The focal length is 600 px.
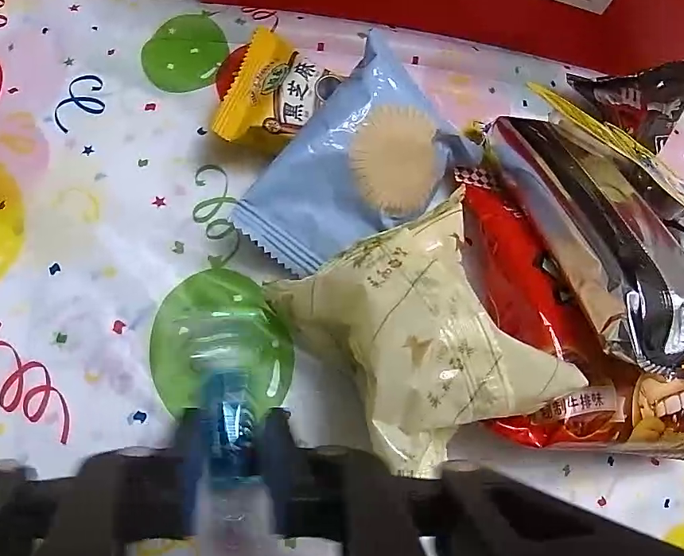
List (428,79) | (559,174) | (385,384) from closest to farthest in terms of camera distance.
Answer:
1. (385,384)
2. (559,174)
3. (428,79)

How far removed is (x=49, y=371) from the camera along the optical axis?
16.1cm

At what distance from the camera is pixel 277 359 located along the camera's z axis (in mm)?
180

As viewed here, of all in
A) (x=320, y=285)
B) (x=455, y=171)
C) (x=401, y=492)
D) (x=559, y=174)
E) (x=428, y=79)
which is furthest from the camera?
(x=428, y=79)

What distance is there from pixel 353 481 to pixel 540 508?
31 millimetres

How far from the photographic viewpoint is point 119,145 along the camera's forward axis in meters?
0.195

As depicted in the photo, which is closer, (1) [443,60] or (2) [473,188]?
(2) [473,188]

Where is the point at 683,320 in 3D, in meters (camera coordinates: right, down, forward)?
(0.104, 0.012, 0.158)

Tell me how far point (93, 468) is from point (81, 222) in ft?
0.375

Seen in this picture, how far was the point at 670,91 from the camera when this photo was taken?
23.0cm

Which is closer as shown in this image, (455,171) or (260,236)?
(260,236)

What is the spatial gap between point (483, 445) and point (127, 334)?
11.8 cm

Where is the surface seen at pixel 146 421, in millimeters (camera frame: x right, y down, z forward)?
(-56, 42, 163)

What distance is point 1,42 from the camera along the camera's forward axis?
201 mm

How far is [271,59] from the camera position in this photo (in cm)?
20.5

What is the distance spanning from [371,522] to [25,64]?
0.694ft

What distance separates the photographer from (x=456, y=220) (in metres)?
0.185

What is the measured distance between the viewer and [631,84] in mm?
237

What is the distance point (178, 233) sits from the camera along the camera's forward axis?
0.616 feet

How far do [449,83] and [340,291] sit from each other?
0.131 m

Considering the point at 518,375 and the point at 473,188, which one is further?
the point at 473,188

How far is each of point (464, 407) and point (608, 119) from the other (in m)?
0.178

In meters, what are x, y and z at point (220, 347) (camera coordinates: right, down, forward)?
(-0.036, 0.021, 0.176)
